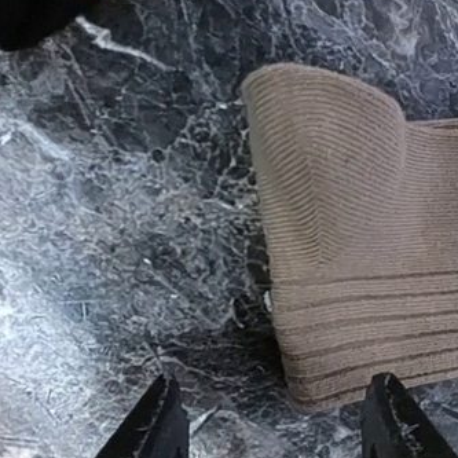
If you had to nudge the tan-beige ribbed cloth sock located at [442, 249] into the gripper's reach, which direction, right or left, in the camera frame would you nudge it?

left

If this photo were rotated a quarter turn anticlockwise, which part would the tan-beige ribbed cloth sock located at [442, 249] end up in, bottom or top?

top

